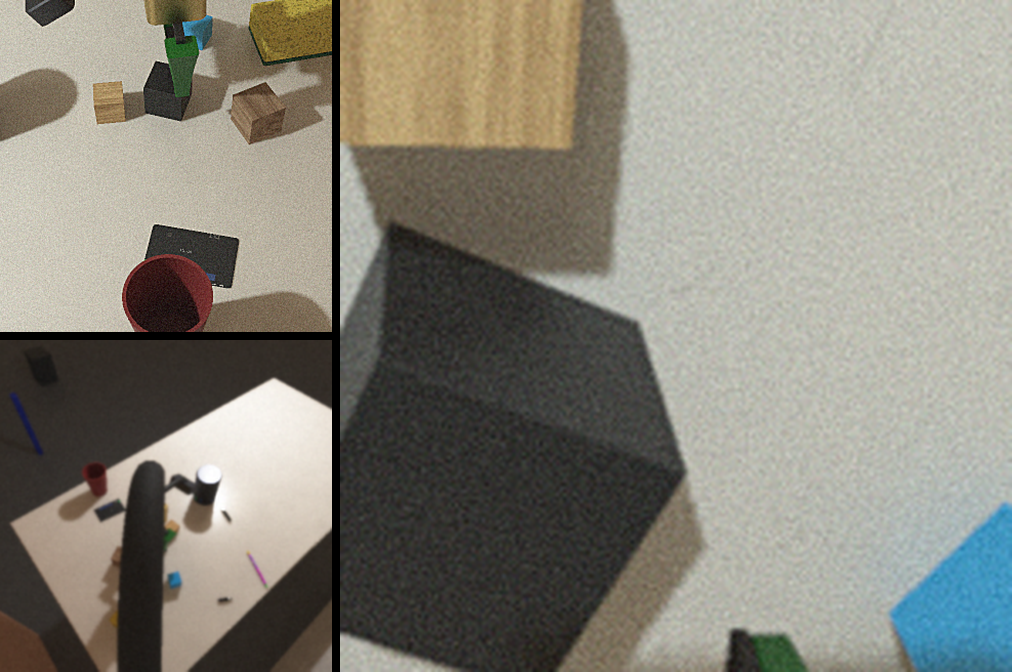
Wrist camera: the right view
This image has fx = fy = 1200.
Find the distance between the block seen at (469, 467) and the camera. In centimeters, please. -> The block seen at (469, 467) sits about 14.8 centimeters away.
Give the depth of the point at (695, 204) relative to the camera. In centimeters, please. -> I'd say 18.3 centimeters.
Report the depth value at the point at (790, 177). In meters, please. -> Close to 0.184 meters.
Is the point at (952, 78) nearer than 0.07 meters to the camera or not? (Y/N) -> N.
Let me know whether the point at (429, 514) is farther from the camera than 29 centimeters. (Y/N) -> N.
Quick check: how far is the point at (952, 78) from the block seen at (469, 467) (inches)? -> Just about 3.5 inches.
